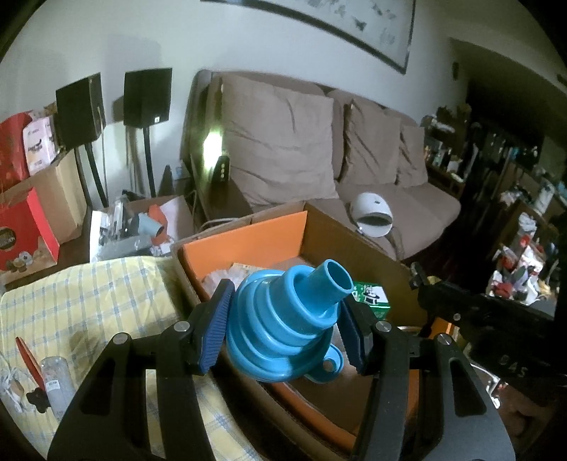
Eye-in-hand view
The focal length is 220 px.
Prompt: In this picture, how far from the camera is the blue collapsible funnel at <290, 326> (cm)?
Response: 8.2 cm

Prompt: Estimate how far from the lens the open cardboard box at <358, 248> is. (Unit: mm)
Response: 338 mm

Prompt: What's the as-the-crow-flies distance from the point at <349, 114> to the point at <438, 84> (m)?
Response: 2.004 m

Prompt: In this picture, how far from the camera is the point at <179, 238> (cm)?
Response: 62.3 cm

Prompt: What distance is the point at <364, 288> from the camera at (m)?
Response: 0.298 m

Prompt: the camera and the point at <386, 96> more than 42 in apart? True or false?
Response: true

